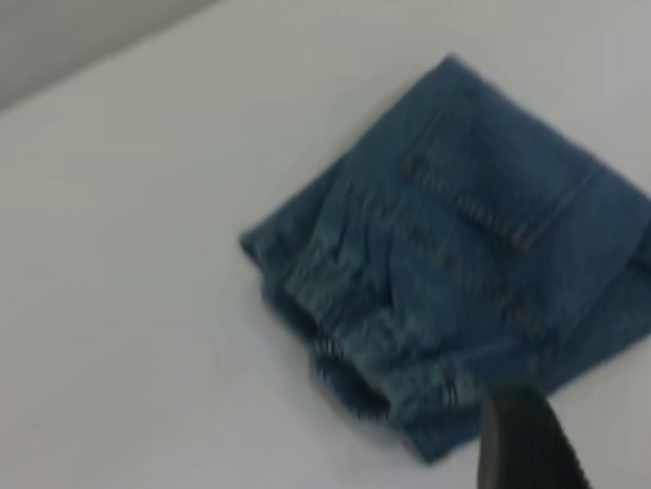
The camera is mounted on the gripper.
| z offset the spot at pixel <13, 219> from the spot at pixel <353, 418> | 9 centimeters. |
| lens-to-spot at pixel <100, 327> distance | 59 centimeters. |
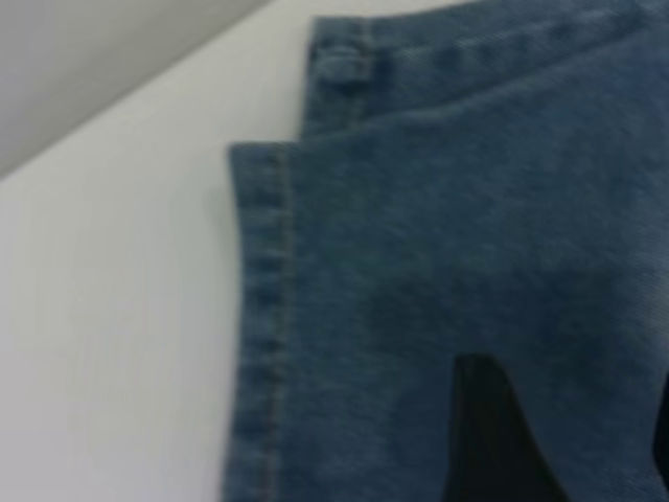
| lens-to-spot at pixel <49, 230> distance | 25 centimeters. |
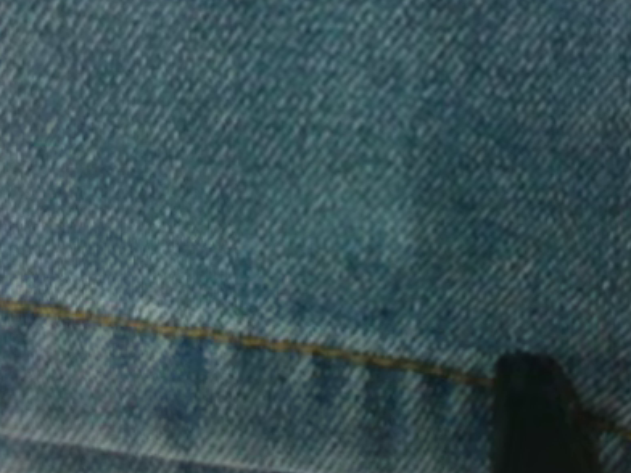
| lens-to-spot at pixel <208, 367> distance | 12 centimeters. |
